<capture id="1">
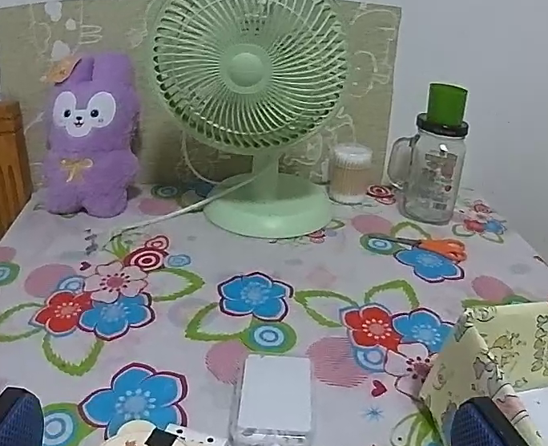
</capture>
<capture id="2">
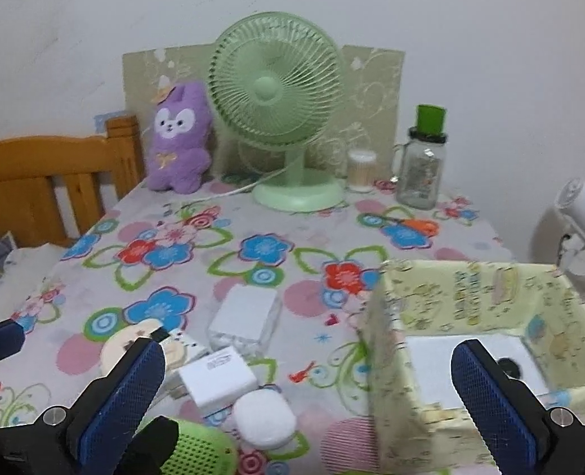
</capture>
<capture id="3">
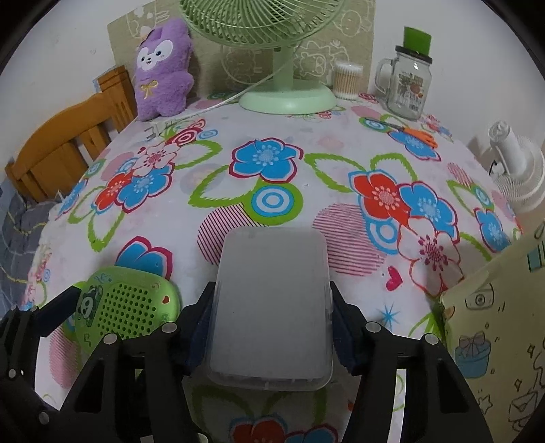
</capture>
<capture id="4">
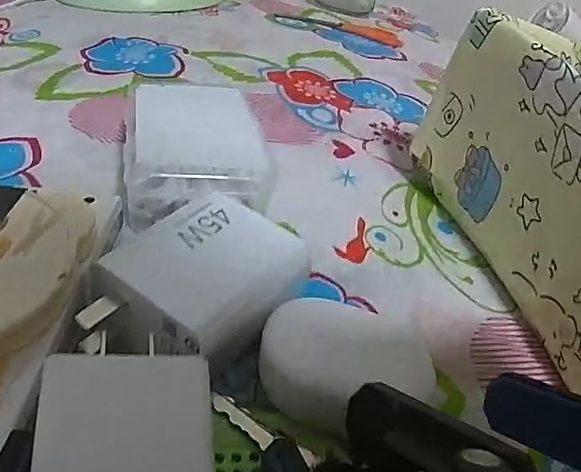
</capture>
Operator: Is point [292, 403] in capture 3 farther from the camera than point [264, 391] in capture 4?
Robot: No
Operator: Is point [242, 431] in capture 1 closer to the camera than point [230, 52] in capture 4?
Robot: Yes
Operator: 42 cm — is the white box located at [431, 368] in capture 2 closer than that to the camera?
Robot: Yes
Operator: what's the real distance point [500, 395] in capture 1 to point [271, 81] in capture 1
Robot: About 35.4 cm
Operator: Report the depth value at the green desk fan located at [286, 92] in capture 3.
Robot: About 28.5 cm
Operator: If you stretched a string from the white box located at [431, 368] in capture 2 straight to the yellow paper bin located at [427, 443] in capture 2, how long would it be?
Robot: About 13.6 cm
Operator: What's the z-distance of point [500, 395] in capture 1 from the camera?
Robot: About 25.4 cm
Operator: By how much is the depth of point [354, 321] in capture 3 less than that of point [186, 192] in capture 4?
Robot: 10.9 cm
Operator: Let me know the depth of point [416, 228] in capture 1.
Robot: About 64.7 cm
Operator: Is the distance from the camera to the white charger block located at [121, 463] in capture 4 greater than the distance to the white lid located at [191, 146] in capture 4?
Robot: No
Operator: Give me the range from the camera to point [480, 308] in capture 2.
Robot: About 29.9 cm
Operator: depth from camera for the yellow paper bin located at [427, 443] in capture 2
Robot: About 16.6 cm
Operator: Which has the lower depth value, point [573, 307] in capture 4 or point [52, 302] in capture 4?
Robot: Point [52, 302] in capture 4
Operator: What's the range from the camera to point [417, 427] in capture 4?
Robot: About 9.9 cm
